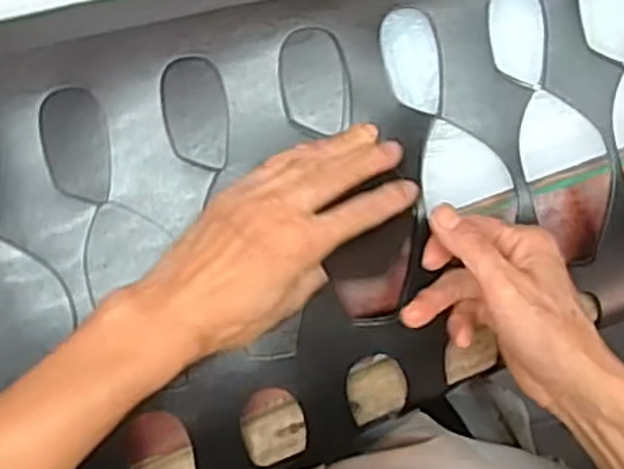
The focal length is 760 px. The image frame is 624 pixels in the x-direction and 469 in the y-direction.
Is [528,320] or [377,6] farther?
[377,6]

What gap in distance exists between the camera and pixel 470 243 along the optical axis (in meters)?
0.431

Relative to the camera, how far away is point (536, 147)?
0.499 metres

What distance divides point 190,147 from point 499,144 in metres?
0.201

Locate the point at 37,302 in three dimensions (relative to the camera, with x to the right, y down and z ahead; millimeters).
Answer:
(-168, 41, 503)

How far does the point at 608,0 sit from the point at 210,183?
29.5 centimetres

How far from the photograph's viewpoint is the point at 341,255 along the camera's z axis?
1.484 feet

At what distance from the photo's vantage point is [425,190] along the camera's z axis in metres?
0.486

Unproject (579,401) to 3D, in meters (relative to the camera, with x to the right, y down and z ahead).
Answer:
(0.147, 0.092, 0.412)

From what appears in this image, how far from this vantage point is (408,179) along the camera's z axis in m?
0.475

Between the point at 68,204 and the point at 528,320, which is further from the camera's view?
the point at 68,204

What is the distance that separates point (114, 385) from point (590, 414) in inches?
10.01

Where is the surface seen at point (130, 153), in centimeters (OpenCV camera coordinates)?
(-11.2, -5.2, 49.5)

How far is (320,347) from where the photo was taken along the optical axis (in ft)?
1.653

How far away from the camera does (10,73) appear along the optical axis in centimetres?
49.4

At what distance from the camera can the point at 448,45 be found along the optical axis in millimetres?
495

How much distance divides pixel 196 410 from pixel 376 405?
0.119 metres

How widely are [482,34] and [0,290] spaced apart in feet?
1.139

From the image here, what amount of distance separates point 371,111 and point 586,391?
0.217m

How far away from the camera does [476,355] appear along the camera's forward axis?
1.742 ft

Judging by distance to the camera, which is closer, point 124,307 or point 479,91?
point 124,307
